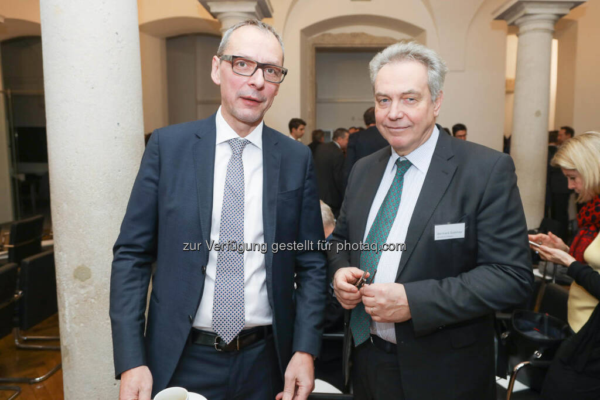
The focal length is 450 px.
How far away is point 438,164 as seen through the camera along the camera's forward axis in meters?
1.51

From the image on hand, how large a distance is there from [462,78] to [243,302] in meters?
8.49

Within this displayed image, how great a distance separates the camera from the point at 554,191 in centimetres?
715

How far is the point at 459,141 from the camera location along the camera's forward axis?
159cm

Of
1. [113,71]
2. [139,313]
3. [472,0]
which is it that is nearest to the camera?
[139,313]

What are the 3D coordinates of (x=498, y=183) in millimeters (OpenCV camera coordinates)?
(630, -52, 1418)

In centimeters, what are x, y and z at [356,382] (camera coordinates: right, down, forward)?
(21, 67, 165)

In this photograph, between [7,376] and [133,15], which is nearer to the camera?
[133,15]

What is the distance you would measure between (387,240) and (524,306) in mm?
1847

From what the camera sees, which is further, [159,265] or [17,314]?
[17,314]

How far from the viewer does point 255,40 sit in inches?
56.2

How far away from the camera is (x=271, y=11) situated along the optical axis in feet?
21.4

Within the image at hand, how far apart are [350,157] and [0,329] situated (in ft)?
13.4

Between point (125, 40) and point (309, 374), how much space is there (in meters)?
1.54

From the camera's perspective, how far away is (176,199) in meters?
1.41

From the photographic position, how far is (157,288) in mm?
1434

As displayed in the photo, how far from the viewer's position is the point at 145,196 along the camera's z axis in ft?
4.61

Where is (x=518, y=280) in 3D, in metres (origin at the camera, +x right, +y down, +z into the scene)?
(0.68, 0.25, 1.39)

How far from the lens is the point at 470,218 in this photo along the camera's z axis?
4.70 ft

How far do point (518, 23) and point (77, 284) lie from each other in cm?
659

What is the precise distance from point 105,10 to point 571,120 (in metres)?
9.61

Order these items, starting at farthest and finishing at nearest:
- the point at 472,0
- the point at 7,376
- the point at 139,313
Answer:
the point at 472,0, the point at 7,376, the point at 139,313

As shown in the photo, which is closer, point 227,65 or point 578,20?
point 227,65
